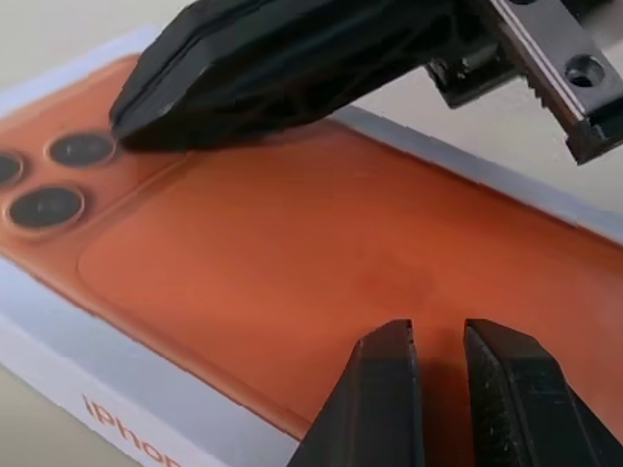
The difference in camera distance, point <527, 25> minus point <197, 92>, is -0.020 metres.
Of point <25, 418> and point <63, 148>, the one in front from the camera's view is point <25, 418>.
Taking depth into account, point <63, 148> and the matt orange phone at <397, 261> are 0.083 metres apart.
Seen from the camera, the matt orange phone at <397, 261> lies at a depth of 0.123 metres.
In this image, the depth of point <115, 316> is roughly 0.115 metres.
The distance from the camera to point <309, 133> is 0.152 metres.
